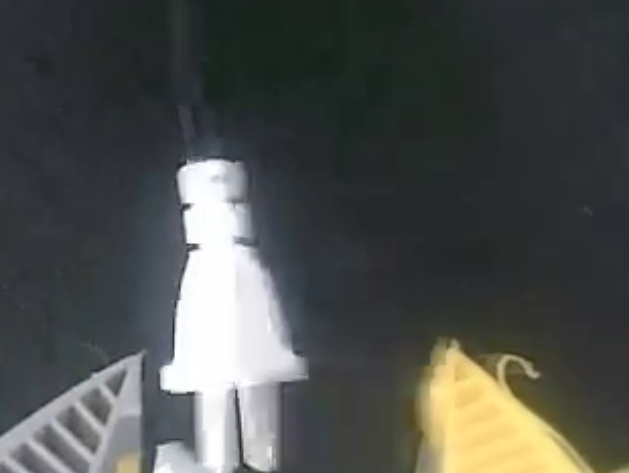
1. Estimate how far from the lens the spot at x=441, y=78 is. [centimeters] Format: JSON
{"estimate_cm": 19}
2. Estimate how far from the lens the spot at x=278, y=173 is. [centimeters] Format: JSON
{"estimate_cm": 19}
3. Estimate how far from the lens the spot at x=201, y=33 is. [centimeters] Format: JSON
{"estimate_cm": 19}
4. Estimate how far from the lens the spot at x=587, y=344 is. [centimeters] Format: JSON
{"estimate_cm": 19}
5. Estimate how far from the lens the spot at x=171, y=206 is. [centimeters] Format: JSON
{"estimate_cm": 19}
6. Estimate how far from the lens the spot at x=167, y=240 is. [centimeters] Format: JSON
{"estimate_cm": 19}
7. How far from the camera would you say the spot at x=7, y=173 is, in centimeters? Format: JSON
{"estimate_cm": 19}
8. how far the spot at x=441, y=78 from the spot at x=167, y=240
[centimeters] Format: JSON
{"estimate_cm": 6}
